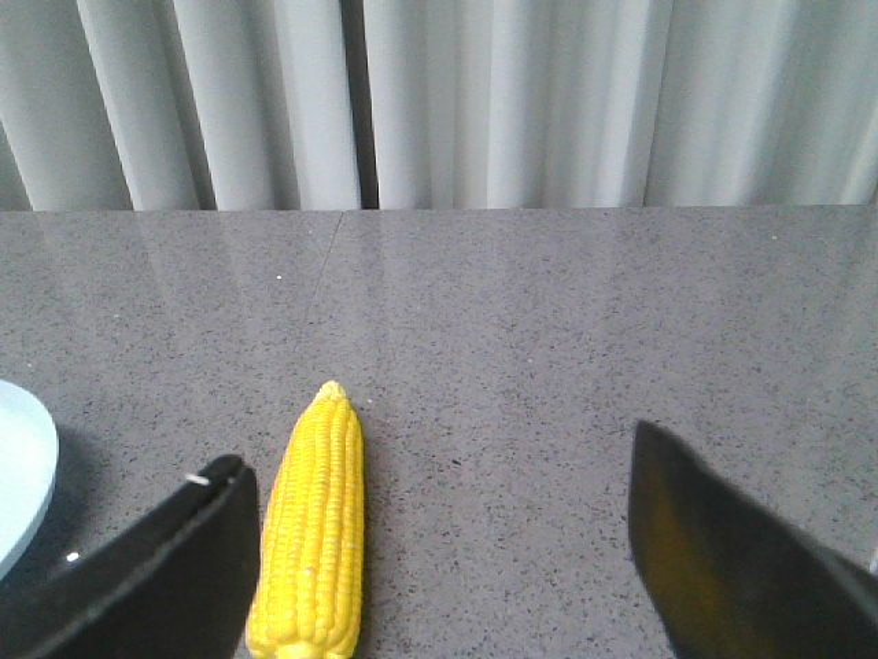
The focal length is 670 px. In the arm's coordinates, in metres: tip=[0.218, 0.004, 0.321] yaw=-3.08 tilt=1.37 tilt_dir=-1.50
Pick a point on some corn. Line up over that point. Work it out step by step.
Corn: pixel (309, 591)
Going straight down, the gripper lands: below the image
Offset right in the image ≈ -0.068 m
Offset up in the image ≈ 0.100 m
Image right, in the arm's axes = (cos(yaw), sin(yaw)) = (cos(-3.08), sin(-3.08)) = (-0.998, -0.062)
Image up, in the arm's axes = (-sin(yaw), cos(yaw)) = (0.062, -0.998)
Move = offset right × image right + offset up × image up = -0.068 × (-0.998, -0.062) + 0.100 × (0.062, -0.998) = (0.074, -0.096) m
Target = tip + move = (0.218, 0.004) + (0.074, -0.096) = (0.292, -0.092) m
Length of the move = √(0.074² + (-0.096)²) = 0.121 m
Lined up to begin with (within 0.02 m)? 0.121 ≥ 0.02, so no
